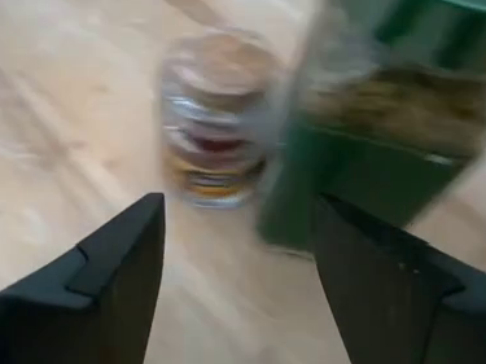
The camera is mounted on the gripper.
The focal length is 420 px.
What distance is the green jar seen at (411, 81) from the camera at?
roughly 0.084 meters
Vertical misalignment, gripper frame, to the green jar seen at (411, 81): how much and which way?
up by 0.038 meters
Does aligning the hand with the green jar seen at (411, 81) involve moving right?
yes
